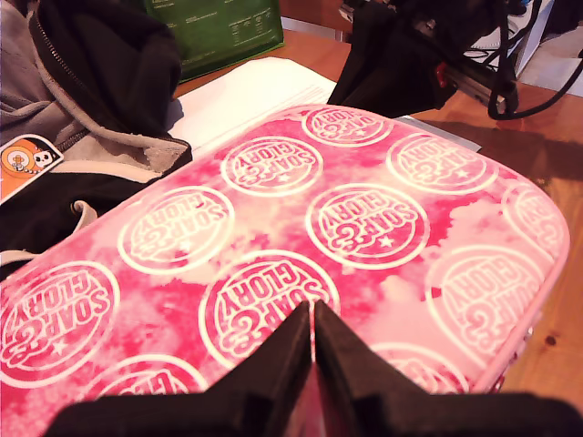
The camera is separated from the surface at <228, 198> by 20.4 centimetres.
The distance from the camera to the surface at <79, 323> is 16.2 centimetres.
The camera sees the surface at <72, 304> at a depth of 16.8 centimetres.
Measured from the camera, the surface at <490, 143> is 38.7 centimetres away.
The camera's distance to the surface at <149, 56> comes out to 38.8 centimetres.
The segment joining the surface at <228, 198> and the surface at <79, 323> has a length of 8.3 centimetres.
